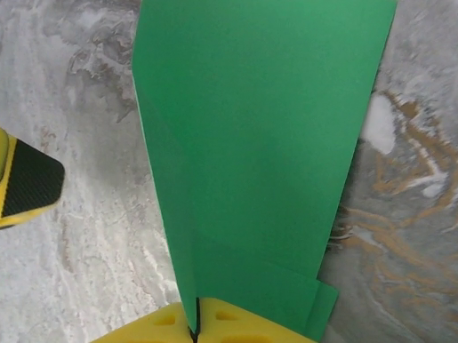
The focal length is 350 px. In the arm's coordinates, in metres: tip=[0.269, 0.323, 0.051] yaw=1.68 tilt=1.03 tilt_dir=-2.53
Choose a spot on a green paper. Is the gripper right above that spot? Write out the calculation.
Green paper: pixel (253, 83)
Where the gripper would land: (258, 320)
Offset right in the picture ≈ 0.013 m
Offset up in the picture ≈ 0.087 m
Picture right, in the arm's axes = (cos(yaw), sin(yaw)) = (cos(1.68), sin(1.68)) = (-0.109, 0.994)
Picture up, in the arm's axes = (-sin(yaw), cos(yaw)) = (-0.994, -0.109)
Move = offset right × picture right + offset up × picture up = 0.013 × (-0.109, 0.994) + 0.087 × (-0.994, -0.109) = (-0.088, 0.003) m
Goal = tip + move = (0.269, 0.323) + (-0.088, 0.003) = (0.181, 0.326) m
Length of the move = √((-0.088)² + 0.003²) = 0.088 m
Lined up (within 0.02 m)? 0.088 ≥ 0.02, so no
